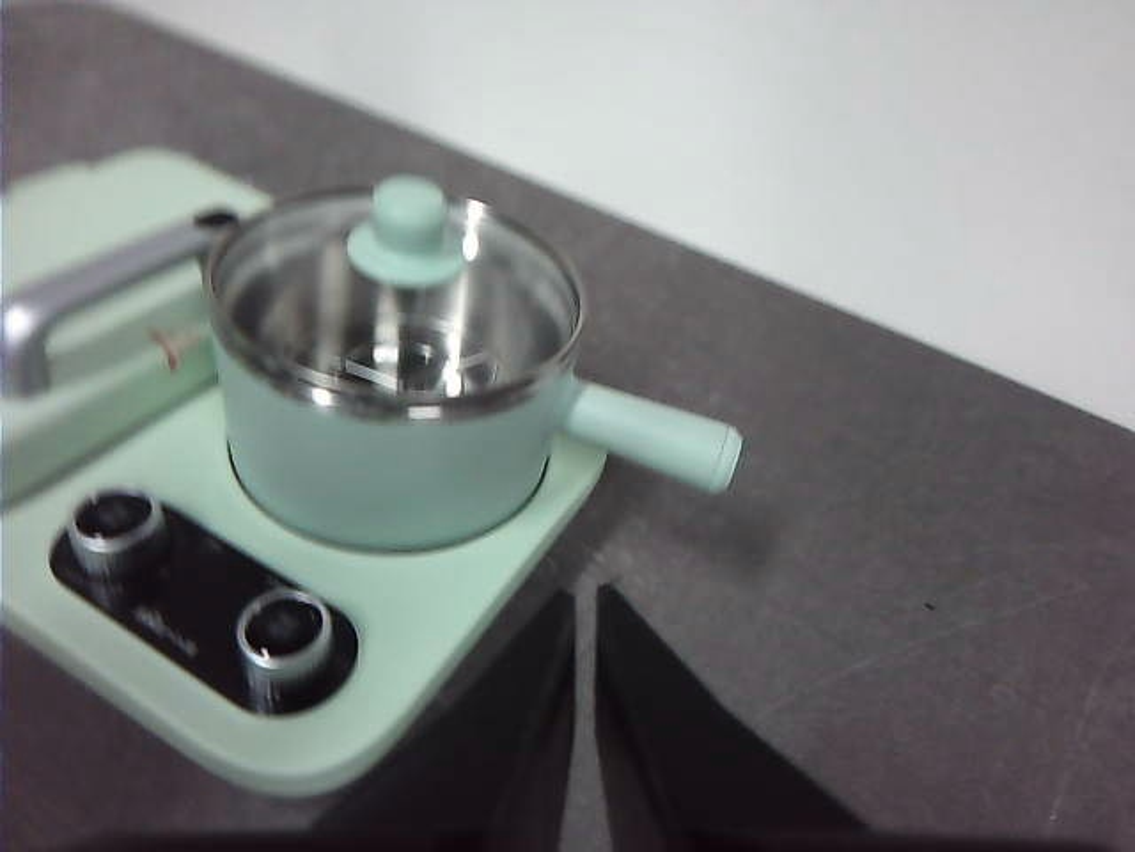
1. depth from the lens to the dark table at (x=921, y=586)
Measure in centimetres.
47.6 centimetres
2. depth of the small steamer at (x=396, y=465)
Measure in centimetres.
31.2 centimetres
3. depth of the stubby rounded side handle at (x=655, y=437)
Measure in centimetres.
35.2 centimetres
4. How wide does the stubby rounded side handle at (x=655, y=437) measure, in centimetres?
2.9 centimetres
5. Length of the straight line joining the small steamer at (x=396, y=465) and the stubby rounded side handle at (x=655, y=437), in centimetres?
11.2 centimetres
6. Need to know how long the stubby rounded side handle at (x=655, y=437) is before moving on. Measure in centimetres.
7.6 centimetres
